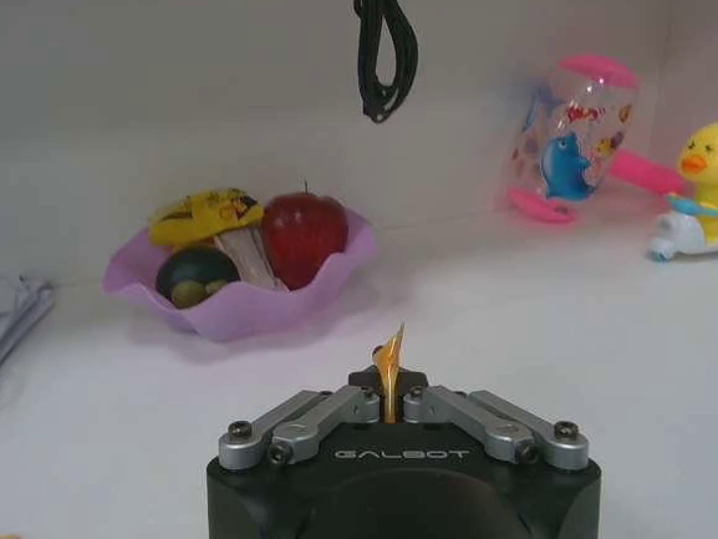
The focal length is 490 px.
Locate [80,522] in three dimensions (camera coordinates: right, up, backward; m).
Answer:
(-0.138, -0.126, -0.241)

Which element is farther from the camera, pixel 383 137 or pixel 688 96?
pixel 688 96

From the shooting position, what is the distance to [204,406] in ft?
1.038

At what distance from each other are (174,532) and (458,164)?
46.7 centimetres

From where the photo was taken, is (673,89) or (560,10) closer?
(560,10)

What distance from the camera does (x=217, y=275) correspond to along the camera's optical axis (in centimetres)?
38.3

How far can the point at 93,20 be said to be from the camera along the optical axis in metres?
0.423

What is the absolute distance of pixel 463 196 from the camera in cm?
58.9

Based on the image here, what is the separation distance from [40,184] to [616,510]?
0.520 metres

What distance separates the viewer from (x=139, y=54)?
44.1cm

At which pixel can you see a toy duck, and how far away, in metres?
[716, 186], 0.445 metres

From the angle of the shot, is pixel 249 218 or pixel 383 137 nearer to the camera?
pixel 249 218

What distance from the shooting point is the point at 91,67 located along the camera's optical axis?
1.429ft

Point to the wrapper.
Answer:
(395, 352)

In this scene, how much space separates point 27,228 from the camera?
46.9 cm

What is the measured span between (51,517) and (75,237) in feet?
1.029

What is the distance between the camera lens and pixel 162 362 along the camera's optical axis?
36.3 cm

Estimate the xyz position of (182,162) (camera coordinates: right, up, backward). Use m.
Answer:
(-0.176, 0.107, -0.485)

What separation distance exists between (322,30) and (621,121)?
321 millimetres
